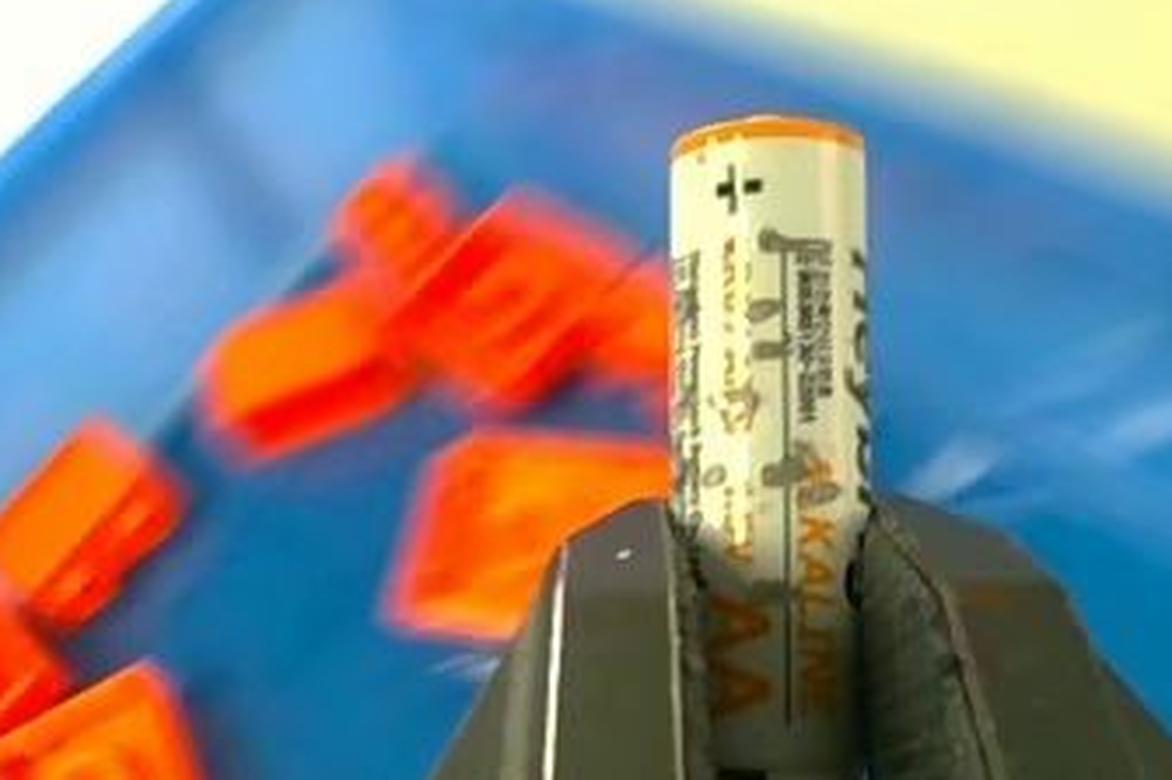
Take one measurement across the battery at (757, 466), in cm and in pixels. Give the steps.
True size ≈ 1.3 cm
Opposite edges: (673, 466), (869, 466)
Size in pixels = 869 - 673 = 196 px
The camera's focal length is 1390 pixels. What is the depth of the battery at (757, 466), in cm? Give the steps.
Depth = focal length × true size / size in pixels = 1390 × 1.3 / 196 = 9.2 cm
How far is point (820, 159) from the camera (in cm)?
9.6
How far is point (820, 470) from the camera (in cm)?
9.1
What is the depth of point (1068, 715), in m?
0.07
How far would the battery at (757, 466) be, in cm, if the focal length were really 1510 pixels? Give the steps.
Depth = focal length × true size / size in pixels = 1510 × 1.3 / 196 = 10.0 cm
